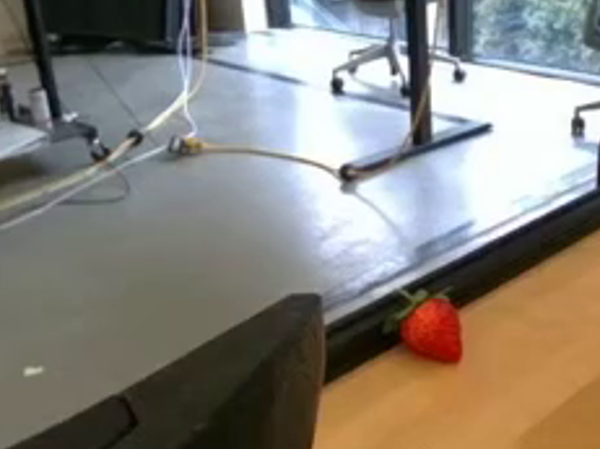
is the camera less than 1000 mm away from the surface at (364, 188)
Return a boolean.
false

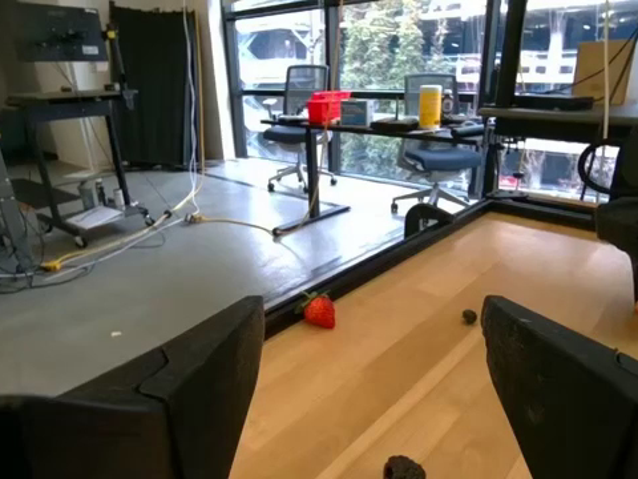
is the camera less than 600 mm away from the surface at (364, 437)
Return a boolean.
true

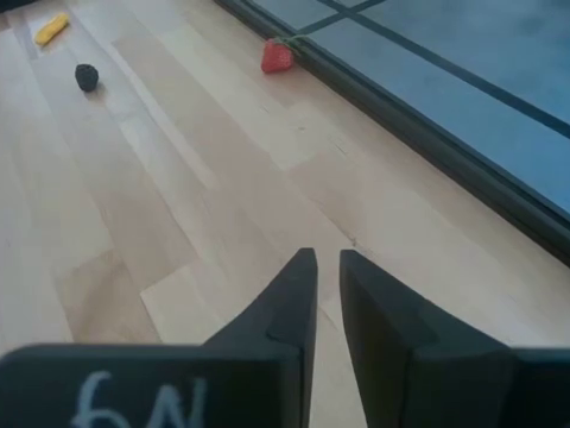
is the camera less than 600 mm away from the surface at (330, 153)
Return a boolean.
true

